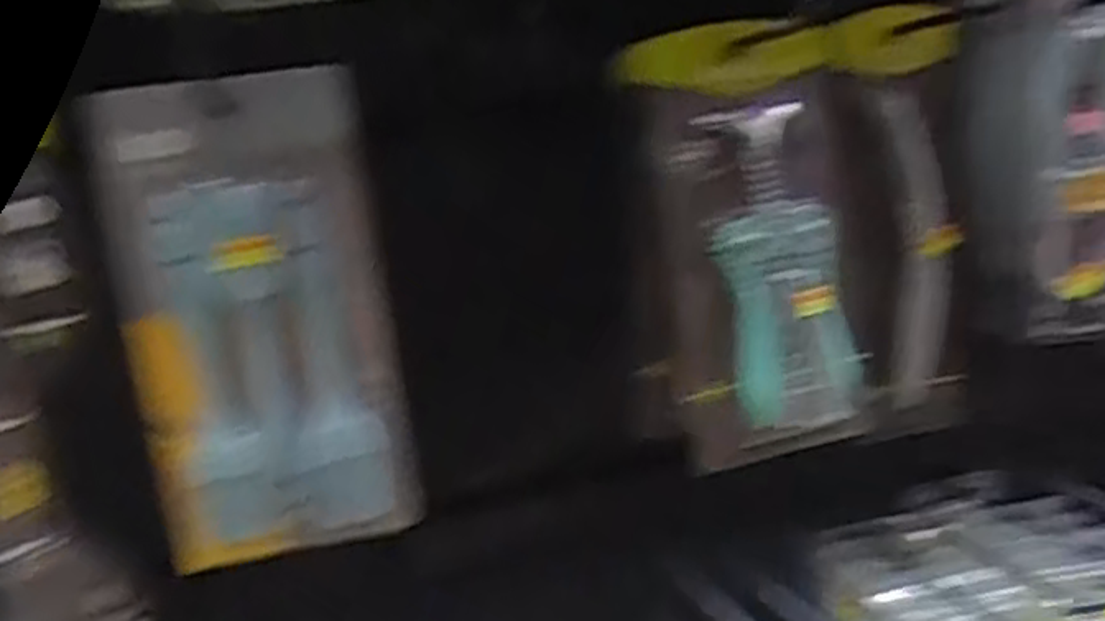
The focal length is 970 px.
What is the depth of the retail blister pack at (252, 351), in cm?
45.0
